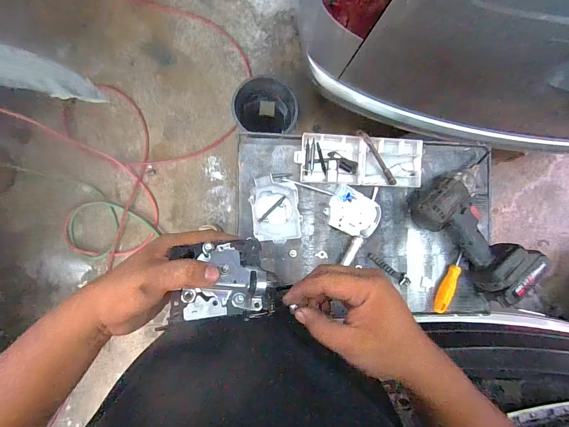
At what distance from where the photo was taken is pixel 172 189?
1354 millimetres

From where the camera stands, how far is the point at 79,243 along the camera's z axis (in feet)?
4.175

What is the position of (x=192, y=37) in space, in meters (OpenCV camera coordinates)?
(-0.427, -0.819, 1.395)

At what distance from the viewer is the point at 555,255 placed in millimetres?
1466

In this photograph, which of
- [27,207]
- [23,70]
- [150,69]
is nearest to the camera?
[23,70]

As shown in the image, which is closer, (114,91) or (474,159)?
(474,159)

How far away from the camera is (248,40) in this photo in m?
1.398

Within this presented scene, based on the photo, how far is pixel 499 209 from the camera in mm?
1484

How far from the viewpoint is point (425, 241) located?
548mm

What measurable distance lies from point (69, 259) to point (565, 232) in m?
2.312

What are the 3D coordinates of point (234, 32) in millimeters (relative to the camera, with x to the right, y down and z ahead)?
(-234, -851, 1399)

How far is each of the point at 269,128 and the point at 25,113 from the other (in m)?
1.011

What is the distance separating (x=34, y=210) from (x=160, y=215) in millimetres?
489

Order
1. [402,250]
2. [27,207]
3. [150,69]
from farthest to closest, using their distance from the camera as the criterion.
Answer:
[150,69] > [27,207] > [402,250]

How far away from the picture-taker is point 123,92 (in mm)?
1353

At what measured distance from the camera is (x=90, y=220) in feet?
4.239

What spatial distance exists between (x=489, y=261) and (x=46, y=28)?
6.318 feet

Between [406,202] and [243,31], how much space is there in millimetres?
1266

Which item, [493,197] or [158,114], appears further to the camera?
[493,197]

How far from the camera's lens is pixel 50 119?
1.292 meters

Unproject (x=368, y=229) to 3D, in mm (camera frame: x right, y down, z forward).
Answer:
(146, 29, 515)

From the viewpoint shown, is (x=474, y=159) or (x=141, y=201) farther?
(x=141, y=201)

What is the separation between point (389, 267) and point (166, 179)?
111.3 centimetres
